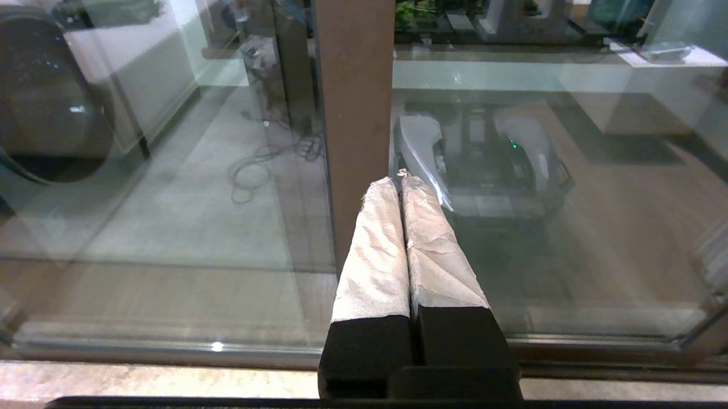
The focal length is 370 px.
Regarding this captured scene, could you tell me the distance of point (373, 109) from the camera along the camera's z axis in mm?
310

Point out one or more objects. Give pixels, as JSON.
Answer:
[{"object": "brown upright frame member", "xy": [353, 113]}, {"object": "floor track", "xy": [170, 351]}]

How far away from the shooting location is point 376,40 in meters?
0.269

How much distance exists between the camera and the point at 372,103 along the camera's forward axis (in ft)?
1.005
